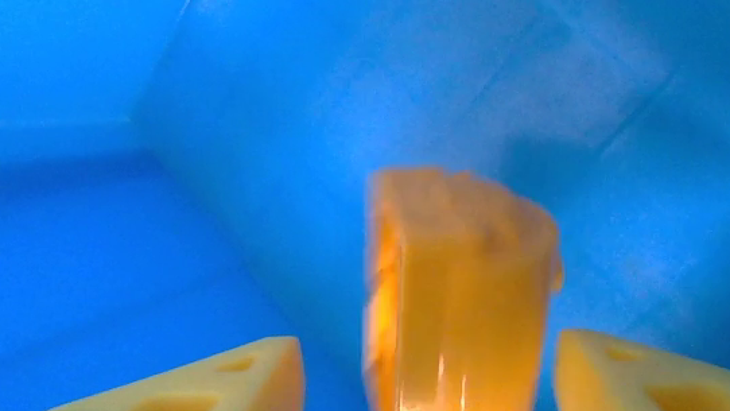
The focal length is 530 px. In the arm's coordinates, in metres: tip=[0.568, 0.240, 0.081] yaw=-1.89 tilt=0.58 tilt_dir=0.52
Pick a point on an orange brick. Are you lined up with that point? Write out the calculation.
Orange brick: pixel (462, 307)
Going straight down, the gripper lands at: (429, 358)
Offset right in the image ≈ 0.007 m
Offset up in the image ≈ 0.010 m
Image right, in the arm's axes = (cos(yaw), sin(yaw)) = (cos(-1.89), sin(-1.89)) = (-0.314, -0.949)
Image up, in the arm's axes = (-sin(yaw), cos(yaw)) = (0.949, -0.314)
Move = offset right × image right + offset up × image up = 0.007 × (-0.314, -0.949) + 0.010 × (0.949, -0.314) = (0.007, -0.010) m
Target = tip + move = (0.568, 0.240) + (0.007, -0.010) = (0.575, 0.230) m
Length of the move = √(0.007² + (-0.010)²) = 0.012 m
Lined up (within 0.02 m)? 0.012 < 0.02, so yes
